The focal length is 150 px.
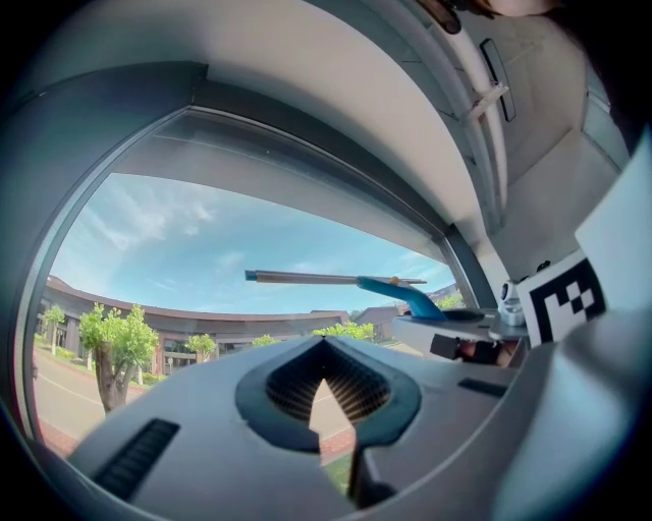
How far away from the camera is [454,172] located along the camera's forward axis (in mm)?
580

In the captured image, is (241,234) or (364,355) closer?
(364,355)

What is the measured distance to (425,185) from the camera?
668 millimetres

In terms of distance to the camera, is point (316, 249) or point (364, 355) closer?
point (364, 355)

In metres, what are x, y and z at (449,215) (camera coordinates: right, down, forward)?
(0.926, -0.342, 0.909)

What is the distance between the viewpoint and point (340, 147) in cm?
45.4

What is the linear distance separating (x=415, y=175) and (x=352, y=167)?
351mm

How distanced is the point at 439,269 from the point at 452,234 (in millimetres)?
310

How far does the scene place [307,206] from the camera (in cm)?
56.7

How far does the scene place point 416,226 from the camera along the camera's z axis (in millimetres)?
907

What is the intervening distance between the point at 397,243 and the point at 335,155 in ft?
1.987

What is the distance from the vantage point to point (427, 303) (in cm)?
13.4

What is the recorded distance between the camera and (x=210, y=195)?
15.05 inches

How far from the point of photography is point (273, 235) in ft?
1.605

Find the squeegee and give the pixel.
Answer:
(408, 296)

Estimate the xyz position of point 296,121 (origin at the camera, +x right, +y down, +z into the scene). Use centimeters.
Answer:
(-7.7, -42.2, 36.2)

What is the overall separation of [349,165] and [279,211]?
0.303 m

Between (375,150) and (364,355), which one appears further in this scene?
(375,150)
